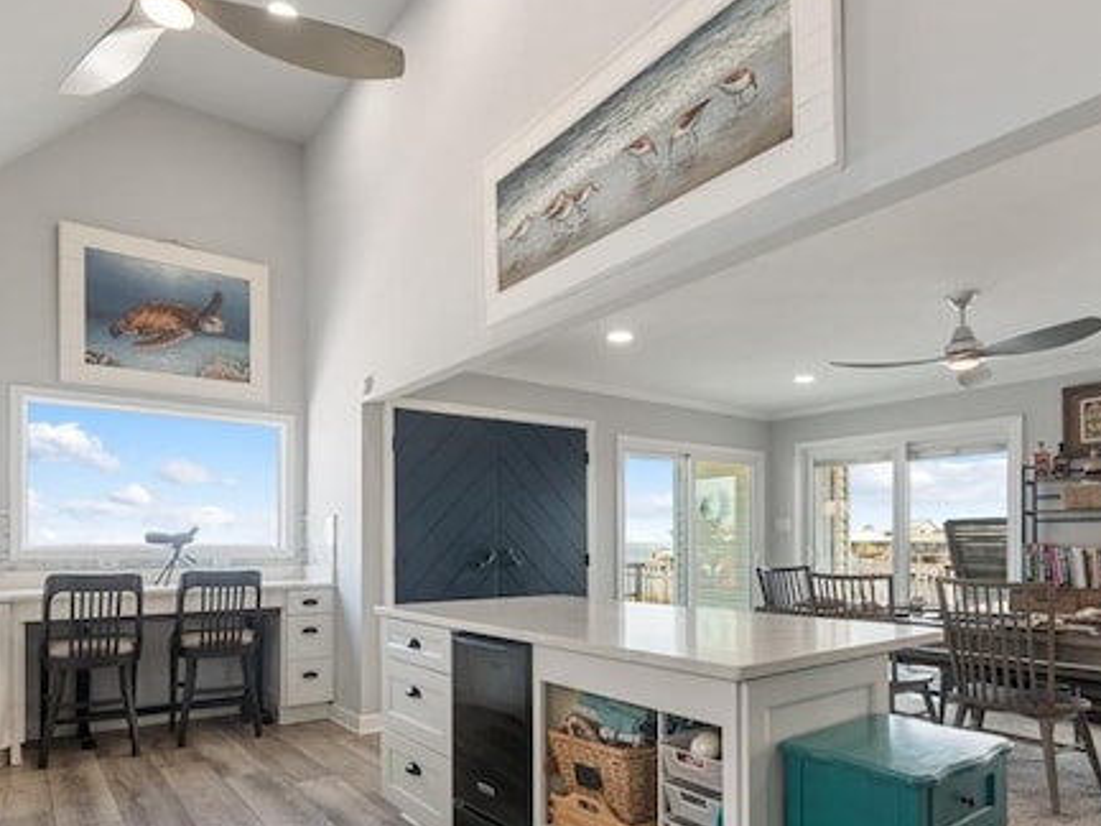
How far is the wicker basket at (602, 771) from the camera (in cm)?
204.3
